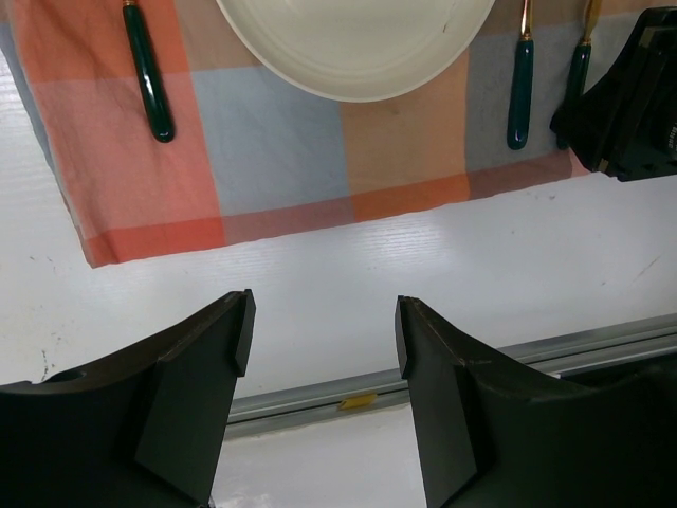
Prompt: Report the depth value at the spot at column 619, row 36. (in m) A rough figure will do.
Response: Roughly 0.33 m from the viewpoint.

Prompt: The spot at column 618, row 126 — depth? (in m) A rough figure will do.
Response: About 0.27 m from the camera.

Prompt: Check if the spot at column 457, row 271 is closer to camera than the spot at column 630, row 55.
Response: No

